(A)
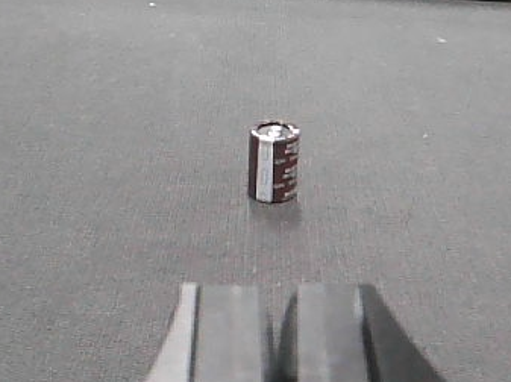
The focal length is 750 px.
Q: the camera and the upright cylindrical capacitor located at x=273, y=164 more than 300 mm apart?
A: Yes
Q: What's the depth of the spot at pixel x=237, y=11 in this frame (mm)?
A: I'd estimate 783 mm.
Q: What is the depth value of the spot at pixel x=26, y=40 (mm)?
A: 670 mm, roughly.
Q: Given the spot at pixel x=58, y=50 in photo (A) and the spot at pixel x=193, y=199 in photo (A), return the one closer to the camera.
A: The nearer one is the spot at pixel x=193, y=199 in photo (A).
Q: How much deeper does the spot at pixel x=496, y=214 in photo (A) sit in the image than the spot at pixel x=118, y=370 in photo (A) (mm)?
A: I'd say 124 mm.
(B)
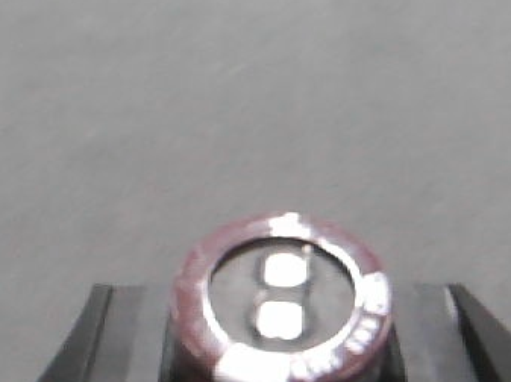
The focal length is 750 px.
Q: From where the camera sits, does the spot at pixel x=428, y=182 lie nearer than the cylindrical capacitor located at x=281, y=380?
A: No
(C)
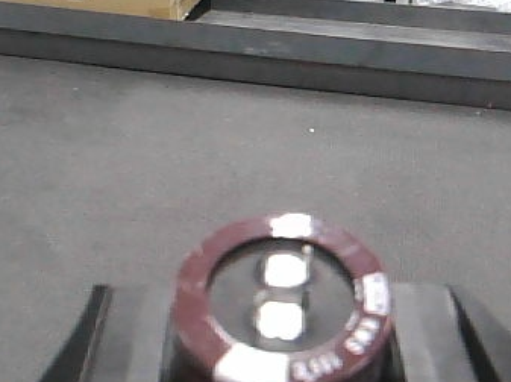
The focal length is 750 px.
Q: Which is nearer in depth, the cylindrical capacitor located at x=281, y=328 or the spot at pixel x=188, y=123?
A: The closer one is the cylindrical capacitor located at x=281, y=328.
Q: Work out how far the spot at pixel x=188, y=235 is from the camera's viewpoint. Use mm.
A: 678 mm or so.
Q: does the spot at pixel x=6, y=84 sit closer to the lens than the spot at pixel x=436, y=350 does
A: No
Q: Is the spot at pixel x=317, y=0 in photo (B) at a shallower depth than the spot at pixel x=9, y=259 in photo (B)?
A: No
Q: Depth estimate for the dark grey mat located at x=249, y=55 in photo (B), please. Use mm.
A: Depth: 589 mm.
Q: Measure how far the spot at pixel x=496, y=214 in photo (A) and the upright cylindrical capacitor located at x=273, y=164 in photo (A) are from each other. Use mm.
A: I get 136 mm.
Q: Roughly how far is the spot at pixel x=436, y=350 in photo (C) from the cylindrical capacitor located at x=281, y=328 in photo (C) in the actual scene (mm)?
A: They're about 20 mm apart.
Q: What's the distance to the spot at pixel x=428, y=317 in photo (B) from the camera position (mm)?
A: Maybe 104 mm.
